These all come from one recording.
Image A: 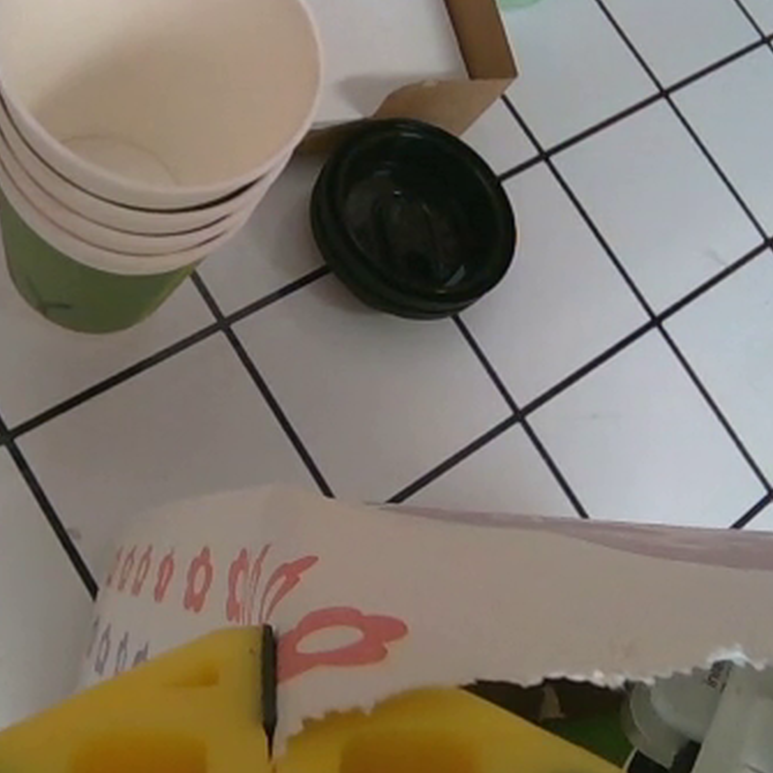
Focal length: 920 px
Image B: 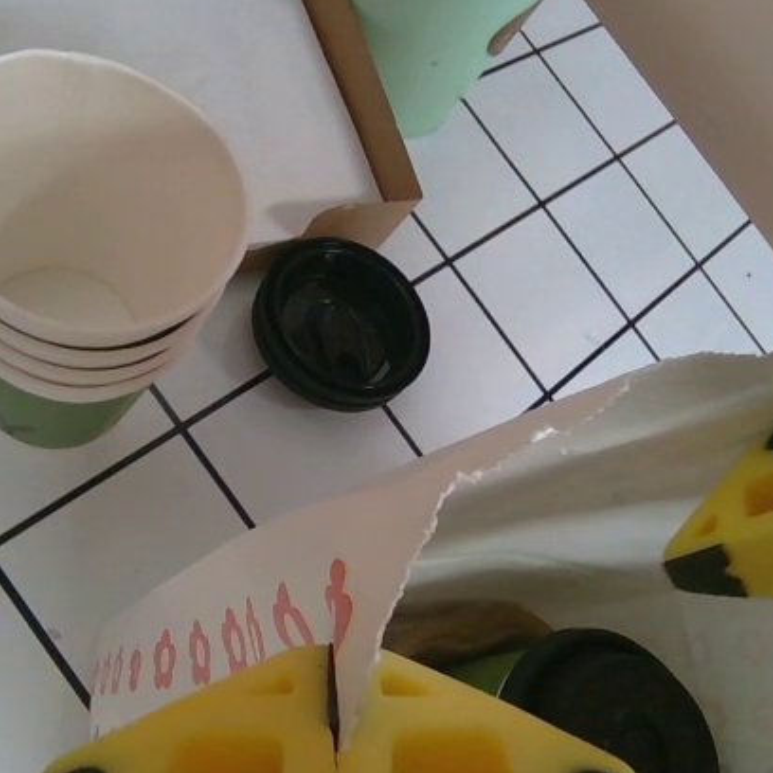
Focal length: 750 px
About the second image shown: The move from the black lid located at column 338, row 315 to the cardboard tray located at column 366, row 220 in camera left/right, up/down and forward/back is 1.5cm to the right, 4.8cm up and 0.3cm back.
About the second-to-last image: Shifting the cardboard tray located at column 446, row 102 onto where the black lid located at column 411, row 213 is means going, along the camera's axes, 1.5cm to the left, 4.8cm down and 0.4cm forward.
